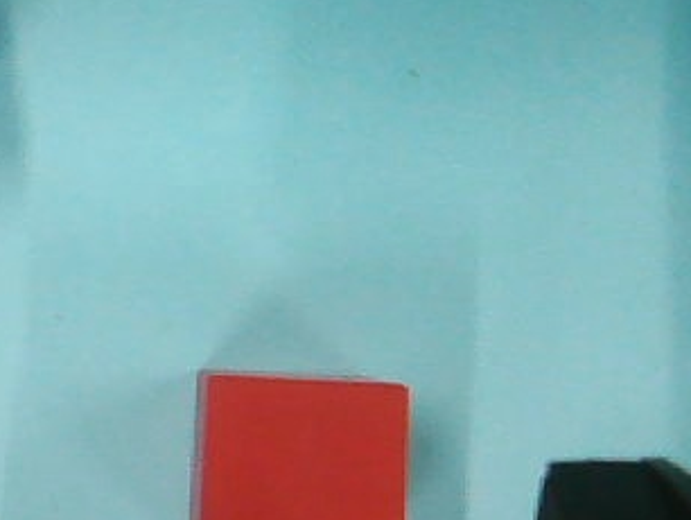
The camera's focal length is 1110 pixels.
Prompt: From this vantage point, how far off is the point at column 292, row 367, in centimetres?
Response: Roughly 22.9 cm.

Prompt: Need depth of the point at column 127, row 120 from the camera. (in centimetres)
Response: Roughly 22.9 cm.

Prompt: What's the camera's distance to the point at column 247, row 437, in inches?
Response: Roughly 7.4 in.

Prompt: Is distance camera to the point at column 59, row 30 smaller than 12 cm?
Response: No.

